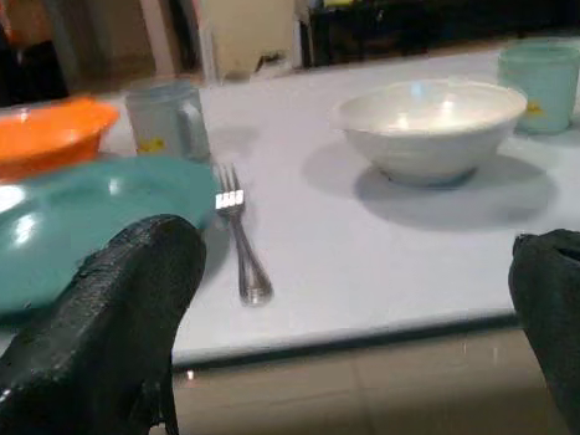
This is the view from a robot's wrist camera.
[INFO] depth at the spot at (455, 152): 14 inches
[INFO] depth to the spot at (571, 269): 3 inches
[INFO] farther object (the spot at (296, 164) | the spot at (159, 298)): the spot at (296, 164)
[INFO] the spot at (283, 231) depth (from camera): 14 inches
[INFO] the spot at (250, 220) z-depth: 15 inches
[INFO] dist the spot at (571, 269) to the spot at (283, 231): 12 inches
[INFO] the spot at (521, 158) observed depth: 17 inches
